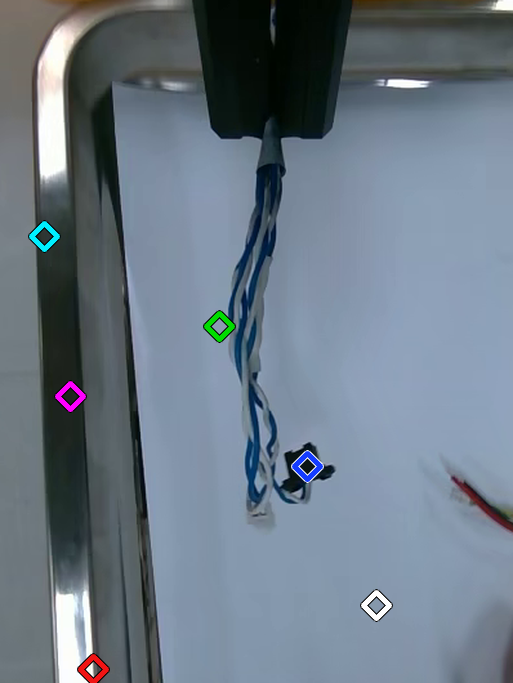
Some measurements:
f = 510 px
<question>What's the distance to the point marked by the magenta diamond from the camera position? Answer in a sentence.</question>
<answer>The point marked by the magenta diamond appears at a camera distance of 15.0 centimeters.</answer>
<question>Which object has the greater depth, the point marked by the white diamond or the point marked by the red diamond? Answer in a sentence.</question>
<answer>Of the point marked by the white diamond and the point marked by the red diamond, the one farther from the camera is the point marked by the white diamond.</answer>
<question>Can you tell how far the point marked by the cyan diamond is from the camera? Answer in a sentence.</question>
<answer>The z-distance from the camera to the point marked by the cyan diamond is 15.8 centimeters.</answer>
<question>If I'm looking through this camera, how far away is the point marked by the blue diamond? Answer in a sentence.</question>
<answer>The point marked by the blue diamond appears at a camera distance of 17.7 centimeters.</answer>
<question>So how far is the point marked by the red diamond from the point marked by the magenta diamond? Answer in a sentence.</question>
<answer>The distance from the point marked by the red diamond to the point marked by the magenta diamond is 7.6 centimeters.</answer>
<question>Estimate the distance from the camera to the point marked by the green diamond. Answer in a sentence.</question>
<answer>The point marked by the green diamond appears at a camera distance of 18.8 centimeters.</answer>
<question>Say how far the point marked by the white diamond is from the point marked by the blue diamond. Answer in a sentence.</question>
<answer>From the point marked by the white diamond to the point marked by the blue diamond it is 5.4 centimeters.</answer>
